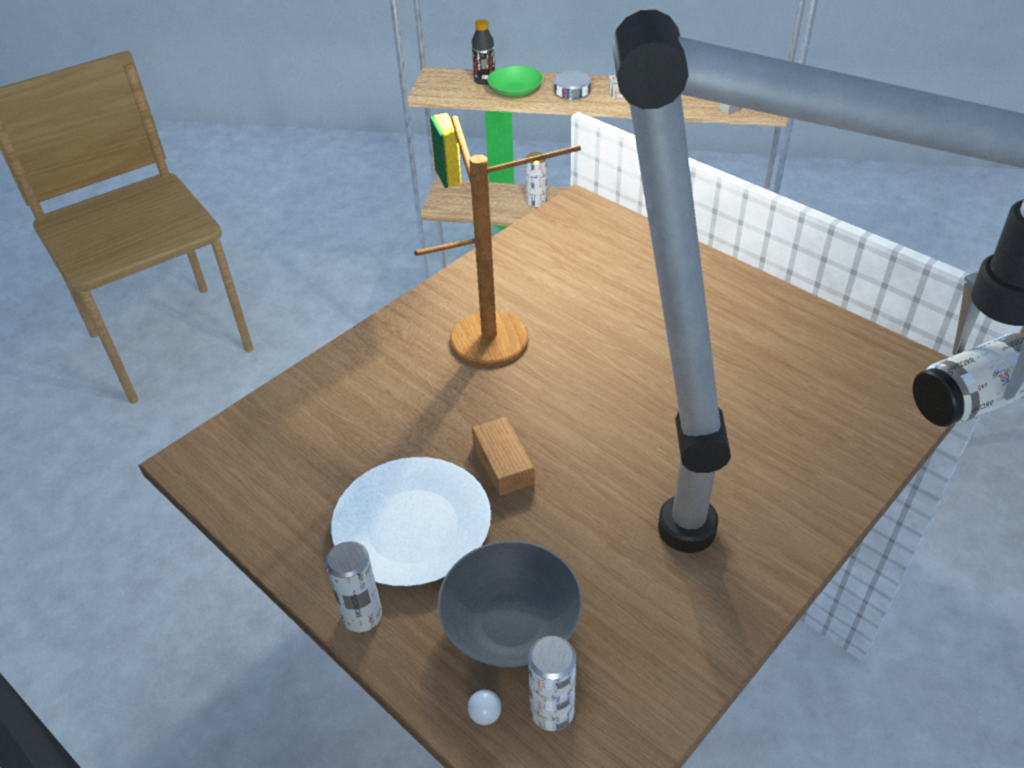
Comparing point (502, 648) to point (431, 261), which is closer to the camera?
point (502, 648)

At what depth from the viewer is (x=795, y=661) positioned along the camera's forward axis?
84.12 inches

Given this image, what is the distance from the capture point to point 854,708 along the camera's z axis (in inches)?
80.79

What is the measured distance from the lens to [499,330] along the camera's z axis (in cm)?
159.2

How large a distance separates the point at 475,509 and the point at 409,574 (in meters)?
0.14

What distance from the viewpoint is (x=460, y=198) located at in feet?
7.88

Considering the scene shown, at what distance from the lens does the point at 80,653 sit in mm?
2207

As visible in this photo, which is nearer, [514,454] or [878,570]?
[514,454]

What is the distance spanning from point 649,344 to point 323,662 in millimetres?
1156

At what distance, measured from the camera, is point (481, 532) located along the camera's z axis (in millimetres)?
1281

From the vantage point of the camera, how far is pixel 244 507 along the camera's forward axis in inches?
53.17

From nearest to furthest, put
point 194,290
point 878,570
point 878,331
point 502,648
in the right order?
1. point 502,648
2. point 878,331
3. point 878,570
4. point 194,290

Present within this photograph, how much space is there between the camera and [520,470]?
4.376 feet

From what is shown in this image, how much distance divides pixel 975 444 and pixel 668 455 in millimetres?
1599

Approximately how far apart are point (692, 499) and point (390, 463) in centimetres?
44.9

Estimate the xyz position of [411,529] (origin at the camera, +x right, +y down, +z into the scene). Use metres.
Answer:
(-0.142, 0.206, 1.308)

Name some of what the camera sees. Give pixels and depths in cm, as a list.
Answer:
- can [552, 682]: 100.9 cm
- plate [413, 518]: 132.2 cm

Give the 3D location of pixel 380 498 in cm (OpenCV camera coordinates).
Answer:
(-19.2, 16.7, 134.7)
